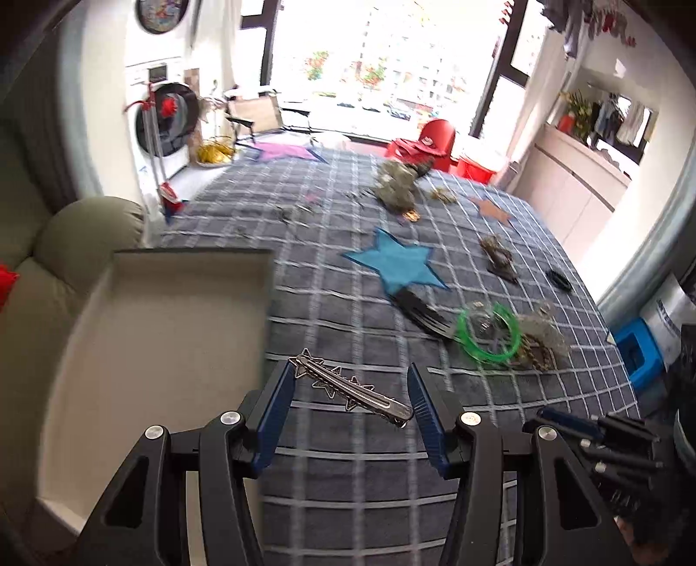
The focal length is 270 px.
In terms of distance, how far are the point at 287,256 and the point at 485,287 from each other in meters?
0.26

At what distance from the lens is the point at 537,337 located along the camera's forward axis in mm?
272

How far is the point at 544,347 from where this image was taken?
27.1 centimetres

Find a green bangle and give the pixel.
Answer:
[488, 333]

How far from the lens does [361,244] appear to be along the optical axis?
0.34 meters

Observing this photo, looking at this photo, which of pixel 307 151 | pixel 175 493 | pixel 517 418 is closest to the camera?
pixel 175 493

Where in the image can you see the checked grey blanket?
(348, 461)

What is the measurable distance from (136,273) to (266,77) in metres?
2.11

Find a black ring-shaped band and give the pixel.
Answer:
(558, 280)

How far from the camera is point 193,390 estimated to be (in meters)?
0.18

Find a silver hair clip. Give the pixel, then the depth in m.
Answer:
[350,388], 0.117 m

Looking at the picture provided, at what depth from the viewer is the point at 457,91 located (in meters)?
1.53

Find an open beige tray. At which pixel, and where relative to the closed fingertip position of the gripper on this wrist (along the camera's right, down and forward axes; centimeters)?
(165, 330), offset (-17.2, -0.5, 7.5)

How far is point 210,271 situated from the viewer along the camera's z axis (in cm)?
25.0

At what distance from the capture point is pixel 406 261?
331mm

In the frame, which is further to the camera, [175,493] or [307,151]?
[307,151]

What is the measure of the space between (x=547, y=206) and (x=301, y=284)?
6.584 feet

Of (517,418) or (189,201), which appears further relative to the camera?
(189,201)

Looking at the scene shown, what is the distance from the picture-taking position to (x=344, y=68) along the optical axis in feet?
4.85

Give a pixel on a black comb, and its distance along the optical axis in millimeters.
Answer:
(419,311), 275 millimeters

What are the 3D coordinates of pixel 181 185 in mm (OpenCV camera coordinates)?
(-1109, -739, 1395)

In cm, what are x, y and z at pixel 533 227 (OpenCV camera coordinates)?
(43.3, -16.6, 51.4)

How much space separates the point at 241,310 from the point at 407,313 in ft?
0.54
